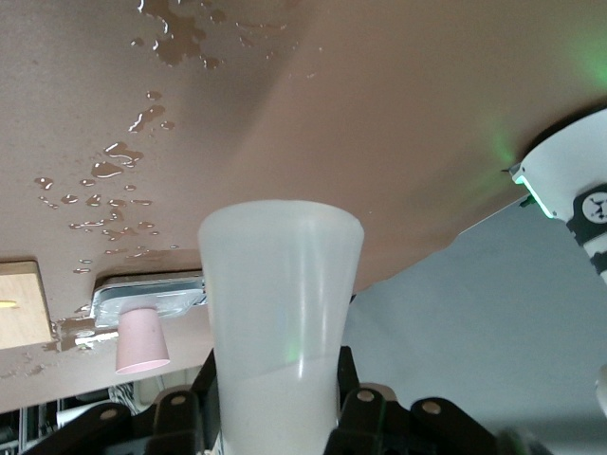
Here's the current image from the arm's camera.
camera range to the sauce @ x=280, y=321 (centimeters) = 12
the cup @ x=142, y=339 depth from viewpoint (centimeters) = 54
depth order the scale @ x=153, y=296 vs point x=521, y=261 - farther = point x=521, y=261
estimated 3D distance, the scale @ x=153, y=296 to point x=521, y=261 (centimeters) = 128
Distance (point x=15, y=292, the cup @ x=142, y=339) (centimeters) = 17
the board @ x=21, y=304 distance to camera (centimeters) = 48
